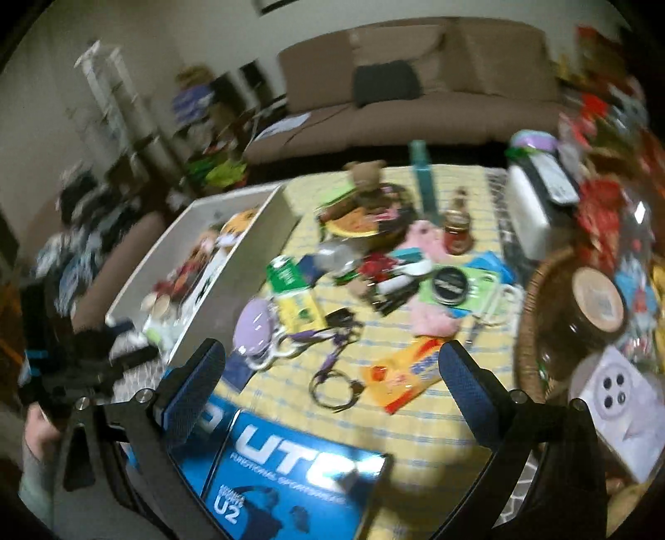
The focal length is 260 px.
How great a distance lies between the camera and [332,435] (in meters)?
0.26

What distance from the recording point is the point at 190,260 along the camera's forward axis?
55.8 cm

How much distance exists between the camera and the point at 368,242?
1.349ft

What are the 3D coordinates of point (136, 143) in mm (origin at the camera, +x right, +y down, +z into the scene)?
(-1180, -758, 1086)

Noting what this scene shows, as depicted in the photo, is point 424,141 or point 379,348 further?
point 424,141

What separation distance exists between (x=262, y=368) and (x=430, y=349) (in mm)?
232

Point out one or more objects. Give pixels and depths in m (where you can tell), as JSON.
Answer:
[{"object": "key ring", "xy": [333, 389]}, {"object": "tabletop", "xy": [416, 411], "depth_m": 0.252}]

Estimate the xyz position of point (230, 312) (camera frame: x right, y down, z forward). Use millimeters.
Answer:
(-164, 73, 391)

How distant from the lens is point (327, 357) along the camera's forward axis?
1.099ft

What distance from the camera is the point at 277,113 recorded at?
1.52 metres

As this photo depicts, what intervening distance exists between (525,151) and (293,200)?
0.56 m

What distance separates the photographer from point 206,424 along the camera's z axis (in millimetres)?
248

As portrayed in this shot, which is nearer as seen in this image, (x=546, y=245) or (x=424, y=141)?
(x=546, y=245)

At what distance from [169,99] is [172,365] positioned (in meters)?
2.29

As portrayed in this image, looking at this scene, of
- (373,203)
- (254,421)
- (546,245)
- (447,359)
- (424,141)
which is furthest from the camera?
(424,141)

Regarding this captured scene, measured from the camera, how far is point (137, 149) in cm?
111.1

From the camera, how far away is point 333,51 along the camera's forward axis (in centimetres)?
115.7

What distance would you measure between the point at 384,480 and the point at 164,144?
5.917ft
